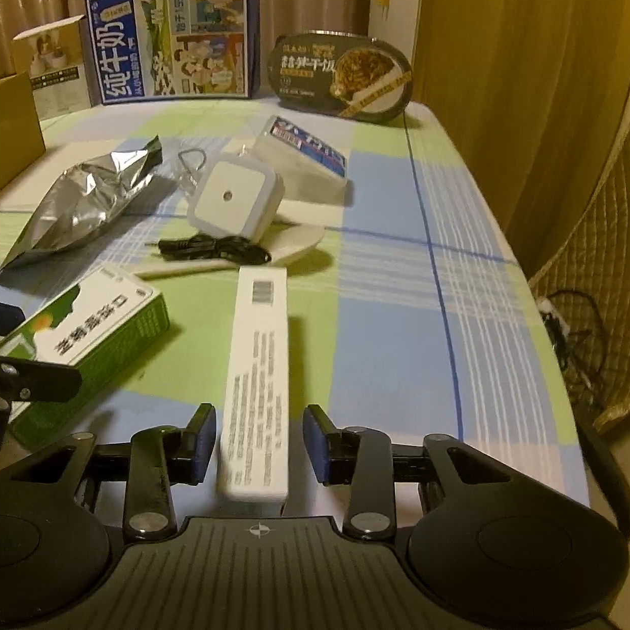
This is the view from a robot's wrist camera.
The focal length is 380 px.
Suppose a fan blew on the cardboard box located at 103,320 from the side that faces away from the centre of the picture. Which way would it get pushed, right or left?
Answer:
right
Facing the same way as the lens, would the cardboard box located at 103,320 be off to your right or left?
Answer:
left
